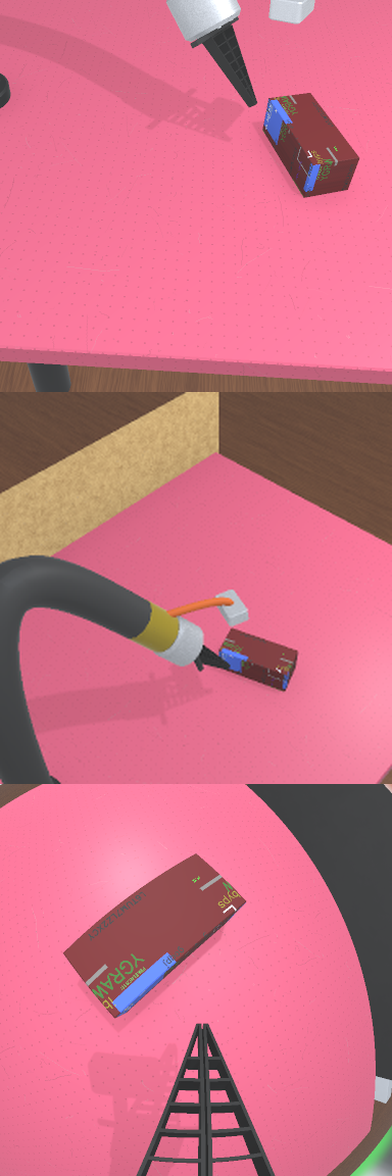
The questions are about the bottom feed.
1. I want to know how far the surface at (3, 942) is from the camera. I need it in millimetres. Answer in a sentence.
Relative to the camera, the surface at (3, 942) sits at a depth of 149 mm.
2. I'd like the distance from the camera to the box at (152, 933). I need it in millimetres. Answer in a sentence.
The box at (152, 933) has a depth from the camera of 132 mm.
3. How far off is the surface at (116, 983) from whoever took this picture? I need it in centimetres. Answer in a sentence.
The distance from the camera to the surface at (116, 983) is 12 cm.
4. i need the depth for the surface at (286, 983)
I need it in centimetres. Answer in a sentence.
Seen from the camera, the surface at (286, 983) lies at a depth of 21 cm.
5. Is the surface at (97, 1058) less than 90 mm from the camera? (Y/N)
N
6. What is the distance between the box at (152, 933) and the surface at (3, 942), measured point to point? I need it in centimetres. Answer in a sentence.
The Euclidean distance from the box at (152, 933) to the surface at (3, 942) measures 20 cm.
